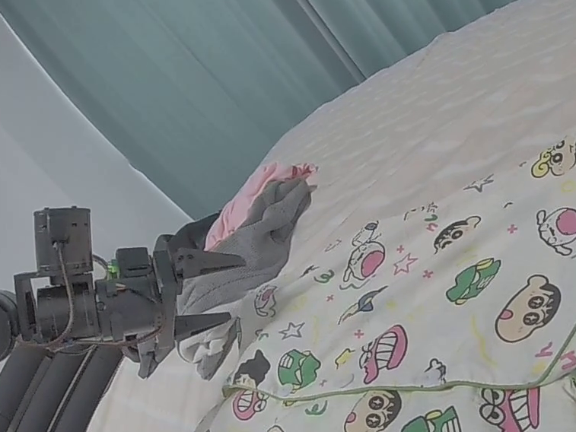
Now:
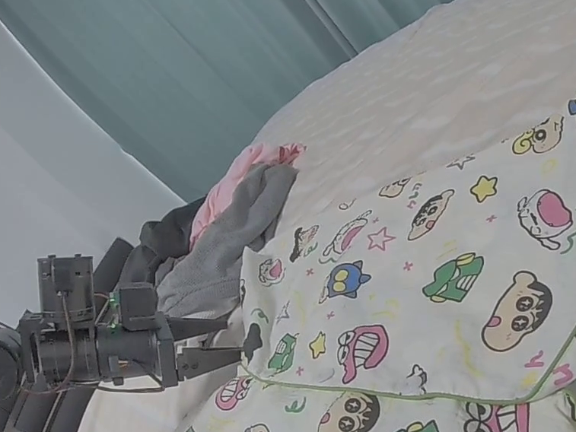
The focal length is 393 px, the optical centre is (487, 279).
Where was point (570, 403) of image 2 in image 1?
[575, 385]
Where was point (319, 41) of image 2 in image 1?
[328, 64]
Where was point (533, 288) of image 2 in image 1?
[545, 289]
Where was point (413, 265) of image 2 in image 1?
[433, 273]
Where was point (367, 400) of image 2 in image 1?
[390, 396]
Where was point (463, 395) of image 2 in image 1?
[480, 382]
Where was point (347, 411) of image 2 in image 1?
[372, 409]
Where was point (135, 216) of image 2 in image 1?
[144, 231]
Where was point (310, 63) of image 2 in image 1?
[319, 86]
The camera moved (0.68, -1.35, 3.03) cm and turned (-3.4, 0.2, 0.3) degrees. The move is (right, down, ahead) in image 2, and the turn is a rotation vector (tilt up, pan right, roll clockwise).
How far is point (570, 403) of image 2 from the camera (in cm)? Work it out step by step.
In image 1: (575, 385)
Lens distortion: small
Without the rotation = (575, 385) rotated by (3.4, -0.2, -0.3) degrees = (573, 360)
Disparity in y = 360 − 403 = -43 px
Pixels from centre = 360 − 279 = 81 px
Depth = (focal length × move down − pixels from centre × move ahead) / disparity = (393 × (-1.35) − 81 × 3.03) / (-43) = (-530.55 − 245.43) / (-43) = -775.98 / (-43) = 18.0 cm
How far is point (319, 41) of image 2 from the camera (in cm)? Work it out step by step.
In image 1: (328, 64)
Lens distortion: too large to triangulate
Estimated depth ≈ 138.6 cm
